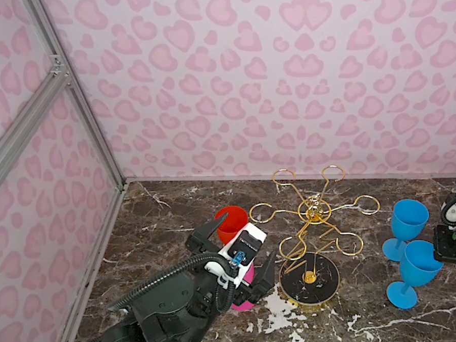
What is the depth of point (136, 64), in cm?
96.9
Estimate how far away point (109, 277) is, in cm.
100.5
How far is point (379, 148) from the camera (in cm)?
118.5
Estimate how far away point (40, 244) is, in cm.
89.7
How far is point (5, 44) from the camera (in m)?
0.780
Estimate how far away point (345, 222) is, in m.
1.120
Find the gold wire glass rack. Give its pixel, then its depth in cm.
(307, 277), 96.7 cm
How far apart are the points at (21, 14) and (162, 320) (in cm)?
80.2
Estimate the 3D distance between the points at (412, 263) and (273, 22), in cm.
63.9
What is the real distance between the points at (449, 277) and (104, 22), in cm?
105.8
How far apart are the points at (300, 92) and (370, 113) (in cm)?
21.4
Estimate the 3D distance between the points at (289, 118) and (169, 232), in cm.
47.8
